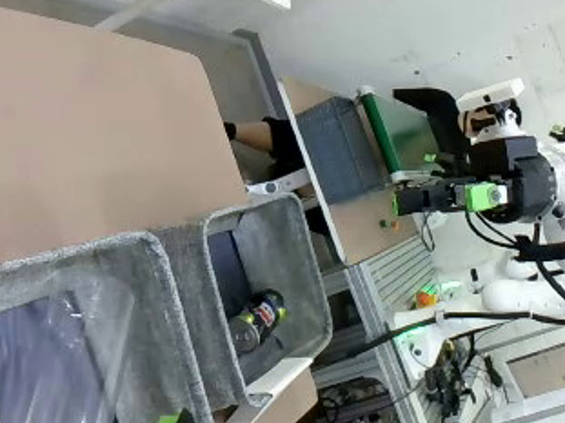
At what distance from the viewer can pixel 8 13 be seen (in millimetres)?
689

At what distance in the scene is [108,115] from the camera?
0.799 m

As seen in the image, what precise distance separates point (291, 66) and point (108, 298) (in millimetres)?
3238

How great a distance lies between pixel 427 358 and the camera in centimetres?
204.0

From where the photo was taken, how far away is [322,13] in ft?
11.611

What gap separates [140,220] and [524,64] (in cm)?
284.9

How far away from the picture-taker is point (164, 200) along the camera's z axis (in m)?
0.843

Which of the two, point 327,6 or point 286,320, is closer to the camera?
point 286,320

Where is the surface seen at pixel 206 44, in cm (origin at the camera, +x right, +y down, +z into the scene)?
(-38.5, -83.4, 320.8)

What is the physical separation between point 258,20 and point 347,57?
53.3 cm

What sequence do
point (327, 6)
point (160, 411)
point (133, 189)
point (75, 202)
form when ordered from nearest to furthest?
point (160, 411) < point (75, 202) < point (133, 189) < point (327, 6)

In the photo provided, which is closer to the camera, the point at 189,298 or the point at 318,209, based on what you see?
the point at 189,298

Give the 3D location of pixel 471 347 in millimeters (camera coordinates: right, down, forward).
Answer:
(761, 545, 2543)

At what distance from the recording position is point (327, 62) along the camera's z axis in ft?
11.890

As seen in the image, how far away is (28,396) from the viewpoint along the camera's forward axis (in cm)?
53.0

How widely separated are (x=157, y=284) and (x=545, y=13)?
302.6 centimetres

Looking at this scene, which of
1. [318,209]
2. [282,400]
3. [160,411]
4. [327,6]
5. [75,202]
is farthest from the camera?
[327,6]

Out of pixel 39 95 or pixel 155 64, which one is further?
pixel 155 64

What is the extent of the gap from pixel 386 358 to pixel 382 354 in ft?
0.053

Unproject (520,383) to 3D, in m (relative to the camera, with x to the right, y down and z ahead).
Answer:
(1.024, 0.736, 2.643)

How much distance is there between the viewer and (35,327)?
0.569 meters

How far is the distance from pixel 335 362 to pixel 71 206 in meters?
1.453

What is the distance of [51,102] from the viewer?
2.337 feet
